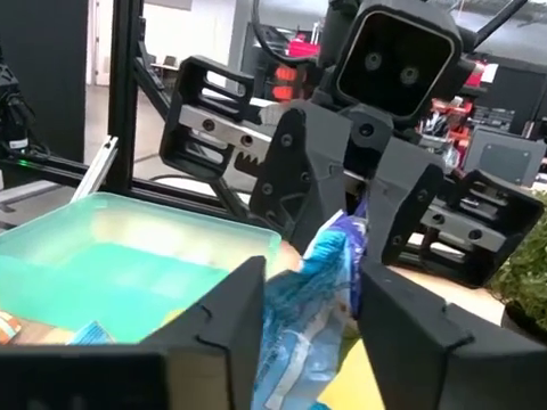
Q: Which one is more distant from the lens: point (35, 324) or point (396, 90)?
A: point (35, 324)
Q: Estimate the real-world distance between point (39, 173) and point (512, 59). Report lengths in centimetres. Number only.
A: 447.7
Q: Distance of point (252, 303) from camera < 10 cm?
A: Yep.
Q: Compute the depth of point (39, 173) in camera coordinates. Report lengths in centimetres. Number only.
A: 67.6
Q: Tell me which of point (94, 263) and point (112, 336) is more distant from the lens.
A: point (94, 263)
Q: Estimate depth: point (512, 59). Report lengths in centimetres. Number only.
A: 377.4
